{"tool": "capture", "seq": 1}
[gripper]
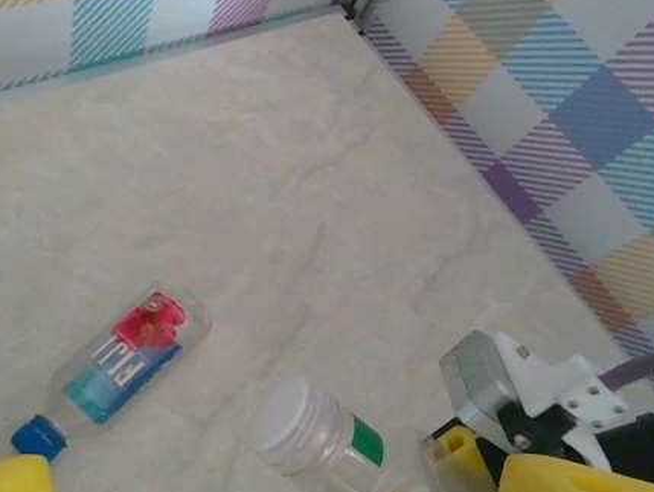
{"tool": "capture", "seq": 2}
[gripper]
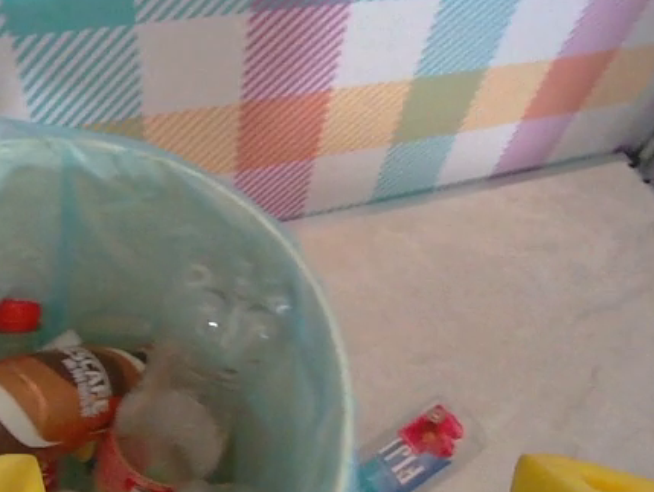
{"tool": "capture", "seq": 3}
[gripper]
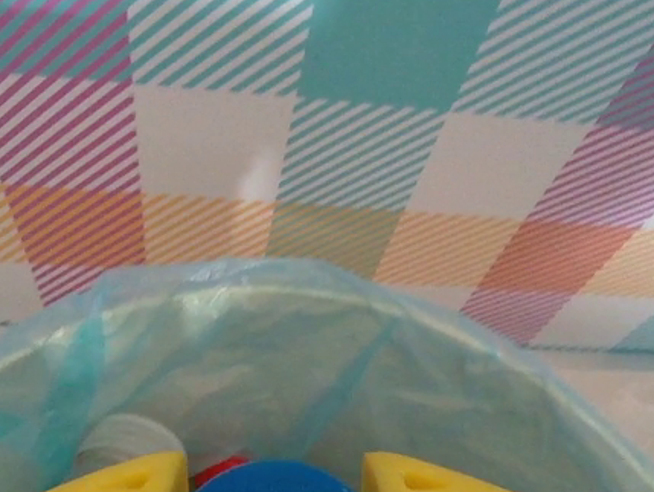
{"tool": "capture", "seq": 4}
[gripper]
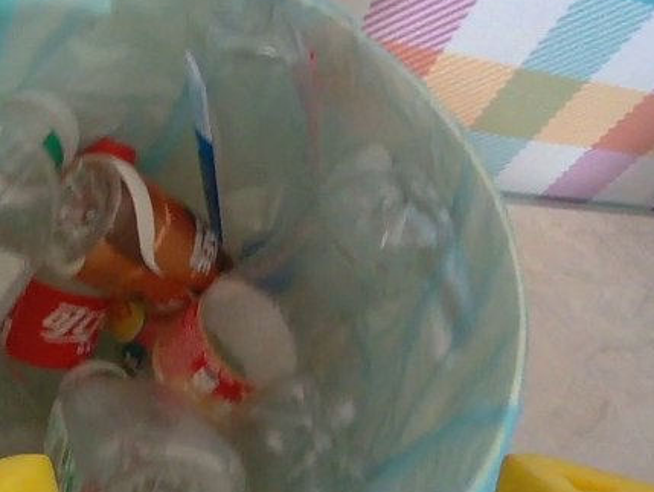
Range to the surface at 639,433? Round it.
63 cm

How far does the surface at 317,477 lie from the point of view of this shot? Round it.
23 cm

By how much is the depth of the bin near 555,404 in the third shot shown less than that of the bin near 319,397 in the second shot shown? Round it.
6 cm

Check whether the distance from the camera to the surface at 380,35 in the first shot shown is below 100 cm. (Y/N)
Y

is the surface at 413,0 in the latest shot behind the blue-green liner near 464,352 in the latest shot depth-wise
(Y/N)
Y

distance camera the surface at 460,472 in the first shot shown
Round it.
28 cm

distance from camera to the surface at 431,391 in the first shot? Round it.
57 cm

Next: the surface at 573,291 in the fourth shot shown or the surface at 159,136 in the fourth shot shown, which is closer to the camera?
the surface at 159,136 in the fourth shot shown

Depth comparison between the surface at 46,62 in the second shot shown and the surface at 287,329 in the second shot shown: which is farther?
the surface at 46,62 in the second shot shown

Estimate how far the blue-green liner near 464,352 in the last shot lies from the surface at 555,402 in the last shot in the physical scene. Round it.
42 cm

